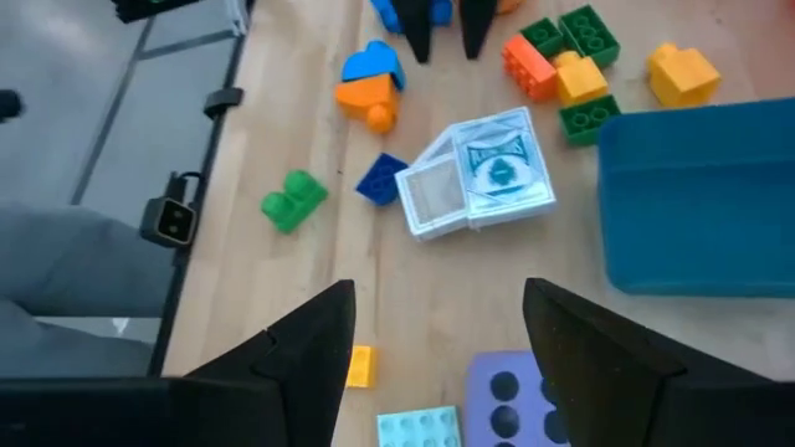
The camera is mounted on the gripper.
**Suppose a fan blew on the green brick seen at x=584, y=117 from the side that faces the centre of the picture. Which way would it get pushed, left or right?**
right

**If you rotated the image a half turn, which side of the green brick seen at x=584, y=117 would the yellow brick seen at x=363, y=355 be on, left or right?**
right

